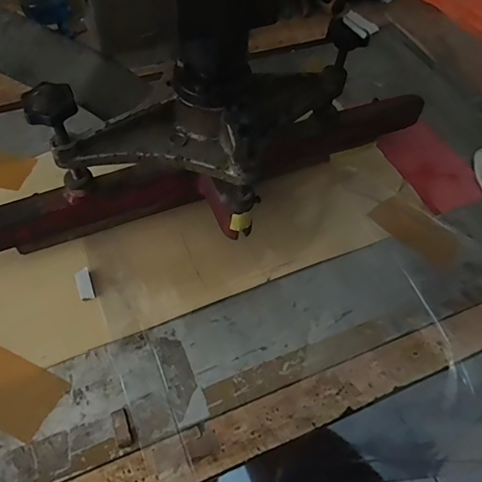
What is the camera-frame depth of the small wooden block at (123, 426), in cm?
31.2
